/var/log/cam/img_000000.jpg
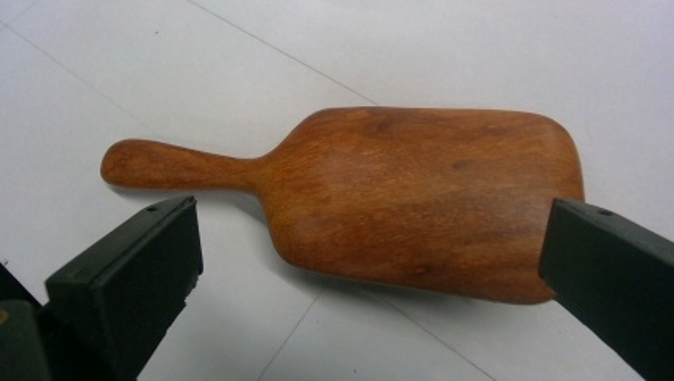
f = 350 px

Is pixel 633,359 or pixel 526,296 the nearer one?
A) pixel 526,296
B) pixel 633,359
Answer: B
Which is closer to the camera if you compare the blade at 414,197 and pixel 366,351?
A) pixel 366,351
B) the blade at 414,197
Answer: B
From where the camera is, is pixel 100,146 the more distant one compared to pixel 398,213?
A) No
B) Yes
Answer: B
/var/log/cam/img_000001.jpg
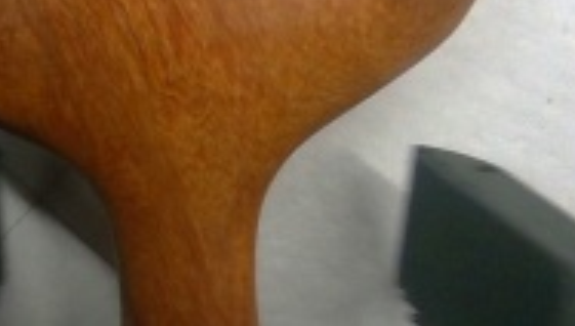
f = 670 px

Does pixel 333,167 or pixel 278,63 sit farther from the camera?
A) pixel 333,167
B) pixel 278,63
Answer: A
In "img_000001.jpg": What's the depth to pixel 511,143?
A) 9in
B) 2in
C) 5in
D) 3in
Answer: C
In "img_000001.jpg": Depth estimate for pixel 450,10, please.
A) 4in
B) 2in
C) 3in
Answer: C
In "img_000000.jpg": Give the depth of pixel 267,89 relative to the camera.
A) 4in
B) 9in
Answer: B
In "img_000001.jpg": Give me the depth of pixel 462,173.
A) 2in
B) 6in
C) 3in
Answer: C
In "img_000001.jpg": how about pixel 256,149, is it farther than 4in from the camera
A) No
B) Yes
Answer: A
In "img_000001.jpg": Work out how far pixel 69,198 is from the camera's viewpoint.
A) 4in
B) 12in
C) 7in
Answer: A
